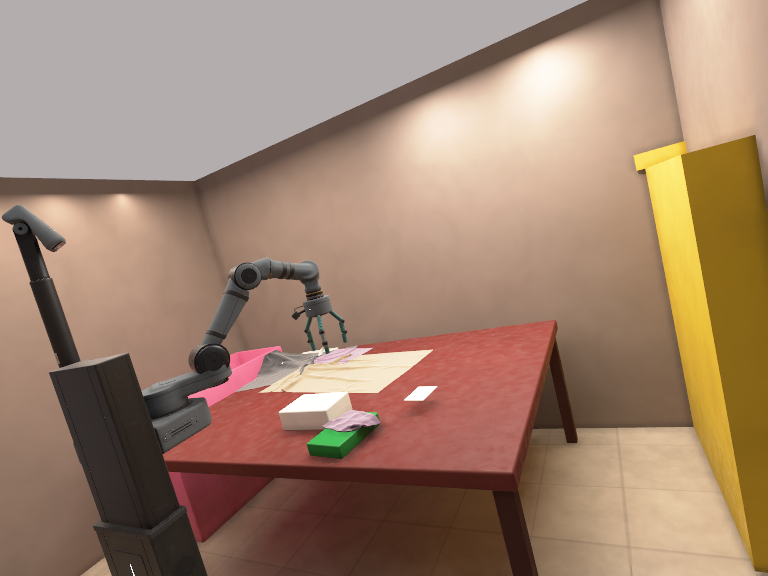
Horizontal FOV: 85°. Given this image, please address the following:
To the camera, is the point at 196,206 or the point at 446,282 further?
the point at 196,206

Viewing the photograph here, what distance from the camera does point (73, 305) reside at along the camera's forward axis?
8.635ft

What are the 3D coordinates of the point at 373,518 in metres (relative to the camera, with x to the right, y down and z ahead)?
(-0.057, 1.246, 2.247)

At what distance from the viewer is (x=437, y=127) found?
2590 mm

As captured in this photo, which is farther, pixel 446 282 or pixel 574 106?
pixel 446 282

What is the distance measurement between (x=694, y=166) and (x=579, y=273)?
46.29 inches

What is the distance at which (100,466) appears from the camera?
109.1 cm

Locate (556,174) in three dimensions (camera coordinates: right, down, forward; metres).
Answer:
(0.976, -0.642, 2.352)

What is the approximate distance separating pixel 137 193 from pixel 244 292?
237.1cm

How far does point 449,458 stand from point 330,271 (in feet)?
6.909

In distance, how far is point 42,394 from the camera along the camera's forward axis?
241.4 centimetres

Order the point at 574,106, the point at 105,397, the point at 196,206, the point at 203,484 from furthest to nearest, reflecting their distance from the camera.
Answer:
the point at 196,206 → the point at 203,484 → the point at 574,106 → the point at 105,397

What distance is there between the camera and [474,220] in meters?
2.609

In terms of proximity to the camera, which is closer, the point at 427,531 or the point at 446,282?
the point at 427,531

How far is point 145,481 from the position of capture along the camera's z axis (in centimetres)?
105.6

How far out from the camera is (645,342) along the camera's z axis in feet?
7.651

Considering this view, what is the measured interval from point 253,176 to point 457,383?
239.4 centimetres

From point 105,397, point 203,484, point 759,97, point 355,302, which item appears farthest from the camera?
point 355,302

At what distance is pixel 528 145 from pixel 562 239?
57.5 cm

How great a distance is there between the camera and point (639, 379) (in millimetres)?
2385

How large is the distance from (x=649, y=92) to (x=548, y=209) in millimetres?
726

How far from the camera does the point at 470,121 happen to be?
2.496 meters

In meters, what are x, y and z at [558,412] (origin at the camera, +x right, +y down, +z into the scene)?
(1.104, 0.788, 2.629)
